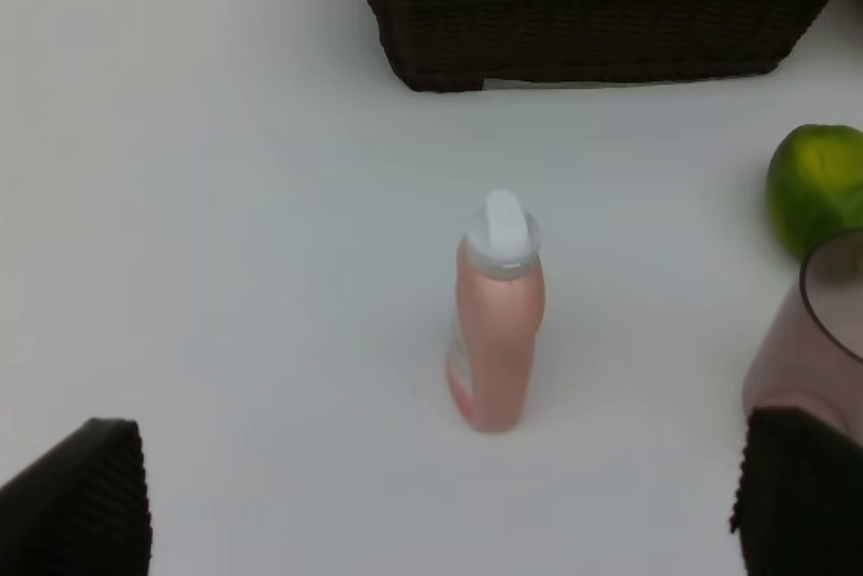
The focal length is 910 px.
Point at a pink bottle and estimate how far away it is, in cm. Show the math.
Pixel: (501, 325)
Edges: (457, 307), (543, 316)
Apparent size = √((543 − 457)² + (316 − 307)²) = 86 px
Actual size ≈ 3.3 cm
Depth = focal length × actual size ÷ apparent size = 910 × 3.3 ÷ 86 = 34.9 cm
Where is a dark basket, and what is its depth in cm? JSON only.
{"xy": [591, 32], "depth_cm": 49.7}
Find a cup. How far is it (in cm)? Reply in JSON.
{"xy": [825, 334], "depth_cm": 32.9}
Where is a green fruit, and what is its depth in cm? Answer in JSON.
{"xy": [832, 186], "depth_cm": 43.4}
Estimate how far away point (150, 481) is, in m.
0.385
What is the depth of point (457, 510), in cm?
38.1
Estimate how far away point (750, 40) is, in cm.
51.4
